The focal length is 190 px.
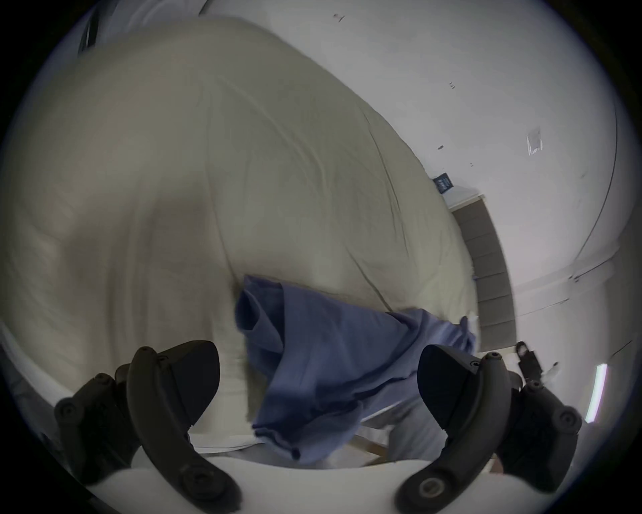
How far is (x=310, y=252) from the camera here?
0.626 feet

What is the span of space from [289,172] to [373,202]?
16.8cm

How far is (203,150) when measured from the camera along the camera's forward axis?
139 mm

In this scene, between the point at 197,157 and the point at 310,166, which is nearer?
the point at 197,157

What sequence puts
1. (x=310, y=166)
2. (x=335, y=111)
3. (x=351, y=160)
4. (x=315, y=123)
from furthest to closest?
(x=335, y=111), (x=351, y=160), (x=315, y=123), (x=310, y=166)

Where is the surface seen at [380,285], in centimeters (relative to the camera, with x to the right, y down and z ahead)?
(8.2, 3.9, 25.6)

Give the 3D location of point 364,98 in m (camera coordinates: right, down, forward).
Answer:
(0.227, -0.845, 0.756)

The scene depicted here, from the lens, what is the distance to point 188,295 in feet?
0.35

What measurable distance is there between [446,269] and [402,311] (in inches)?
17.33

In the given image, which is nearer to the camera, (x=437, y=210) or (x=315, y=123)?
(x=315, y=123)

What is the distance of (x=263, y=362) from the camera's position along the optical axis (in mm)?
120

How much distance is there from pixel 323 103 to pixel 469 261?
4.163 feet

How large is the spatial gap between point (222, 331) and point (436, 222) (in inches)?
30.53

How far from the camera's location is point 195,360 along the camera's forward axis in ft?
0.20

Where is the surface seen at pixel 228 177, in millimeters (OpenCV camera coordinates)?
(-85, -74, 152)

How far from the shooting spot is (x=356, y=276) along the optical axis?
0.23 m

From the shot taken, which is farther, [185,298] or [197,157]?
[197,157]

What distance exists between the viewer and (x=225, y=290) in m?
0.13

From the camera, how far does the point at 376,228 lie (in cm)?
29.3

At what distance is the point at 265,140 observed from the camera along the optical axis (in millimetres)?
194

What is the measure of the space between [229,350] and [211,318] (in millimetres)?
27

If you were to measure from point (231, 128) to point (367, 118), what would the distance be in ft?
1.85

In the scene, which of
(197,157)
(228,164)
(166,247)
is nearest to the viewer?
(166,247)
